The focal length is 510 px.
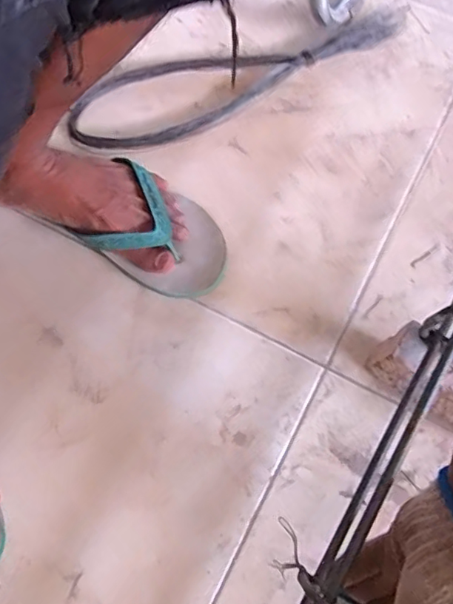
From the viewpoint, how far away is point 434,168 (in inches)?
24.21

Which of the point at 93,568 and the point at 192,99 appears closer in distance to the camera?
the point at 93,568

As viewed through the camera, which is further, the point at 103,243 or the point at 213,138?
the point at 213,138

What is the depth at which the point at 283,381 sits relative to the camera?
52.5 cm

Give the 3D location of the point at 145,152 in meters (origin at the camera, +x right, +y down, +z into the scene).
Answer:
(-0.097, -0.177, 0.604)

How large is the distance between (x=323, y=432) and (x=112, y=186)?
0.334 metres

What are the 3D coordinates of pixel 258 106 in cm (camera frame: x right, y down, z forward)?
(3.8, -23.7, 63.1)

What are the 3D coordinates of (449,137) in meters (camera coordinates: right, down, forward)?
(0.265, -0.196, 0.628)

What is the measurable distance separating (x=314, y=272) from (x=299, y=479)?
222mm

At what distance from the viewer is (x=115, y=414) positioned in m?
0.508

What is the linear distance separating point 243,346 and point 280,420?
0.084 metres

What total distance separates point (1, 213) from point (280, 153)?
32.7 cm

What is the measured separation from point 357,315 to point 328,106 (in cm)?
26.3

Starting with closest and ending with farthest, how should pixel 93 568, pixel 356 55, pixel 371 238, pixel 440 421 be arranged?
pixel 93 568, pixel 440 421, pixel 371 238, pixel 356 55

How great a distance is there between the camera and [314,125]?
62.3 cm

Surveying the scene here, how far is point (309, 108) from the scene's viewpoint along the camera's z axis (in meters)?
0.632

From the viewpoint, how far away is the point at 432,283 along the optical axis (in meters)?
0.564

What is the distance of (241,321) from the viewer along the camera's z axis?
1.789 ft

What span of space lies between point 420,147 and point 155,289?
35.7 centimetres

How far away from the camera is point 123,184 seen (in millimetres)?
544

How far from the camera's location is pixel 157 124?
621 mm

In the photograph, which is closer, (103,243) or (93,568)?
(93,568)

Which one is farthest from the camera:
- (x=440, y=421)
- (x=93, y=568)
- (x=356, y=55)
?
(x=356, y=55)
